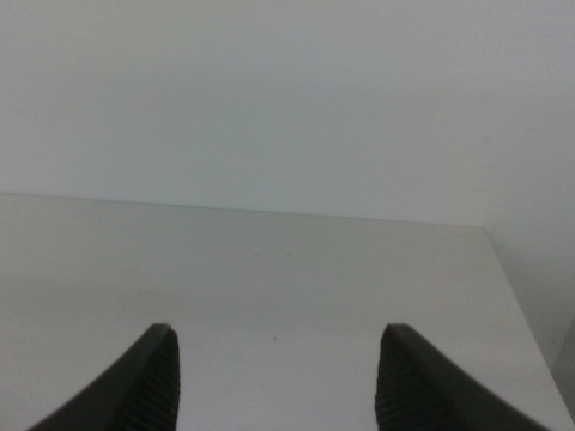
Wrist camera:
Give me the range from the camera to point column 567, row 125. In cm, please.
Approx. 59.2 cm.
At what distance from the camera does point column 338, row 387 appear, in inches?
Approx. 16.8 in.
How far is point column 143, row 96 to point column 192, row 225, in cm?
Approx. 15.5 cm.
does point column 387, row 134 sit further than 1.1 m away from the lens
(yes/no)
No.
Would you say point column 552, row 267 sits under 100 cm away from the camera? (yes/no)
Yes.
